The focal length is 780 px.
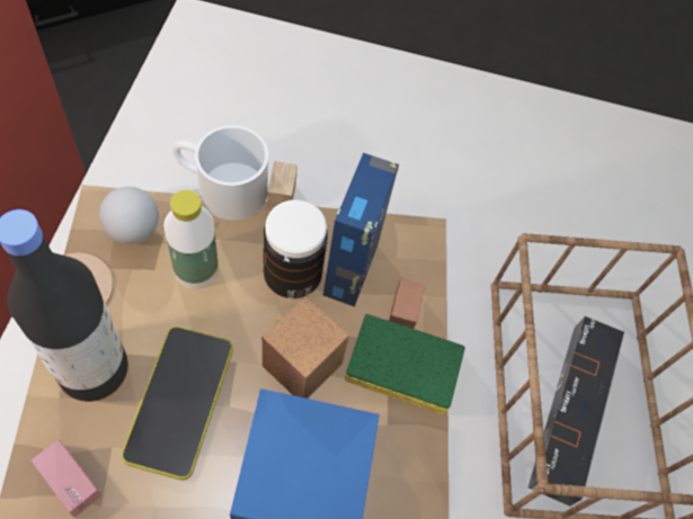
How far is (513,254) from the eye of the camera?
2.800 feet

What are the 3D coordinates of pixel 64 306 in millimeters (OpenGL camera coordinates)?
(-235, -40, -645)

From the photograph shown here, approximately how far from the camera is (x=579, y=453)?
0.81 metres

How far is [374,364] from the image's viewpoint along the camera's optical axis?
2.758 ft

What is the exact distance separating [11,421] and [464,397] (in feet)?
1.57

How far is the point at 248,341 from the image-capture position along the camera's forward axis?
0.87m

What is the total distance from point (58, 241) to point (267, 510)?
1.321 feet

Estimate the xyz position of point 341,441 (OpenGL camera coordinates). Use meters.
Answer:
(-0.005, -0.179, -0.775)

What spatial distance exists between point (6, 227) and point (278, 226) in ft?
0.98

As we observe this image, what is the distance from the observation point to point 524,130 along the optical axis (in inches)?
41.09

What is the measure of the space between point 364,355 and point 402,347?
4.3cm

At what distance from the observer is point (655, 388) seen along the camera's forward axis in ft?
2.92

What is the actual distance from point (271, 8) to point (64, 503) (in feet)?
5.80

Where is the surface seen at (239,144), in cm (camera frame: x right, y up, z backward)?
(-12.9, 13.8, -93.5)

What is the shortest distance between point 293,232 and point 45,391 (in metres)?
0.31

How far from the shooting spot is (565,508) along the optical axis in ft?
2.68

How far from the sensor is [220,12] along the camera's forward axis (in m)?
1.09

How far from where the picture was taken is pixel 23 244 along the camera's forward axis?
1.861 ft
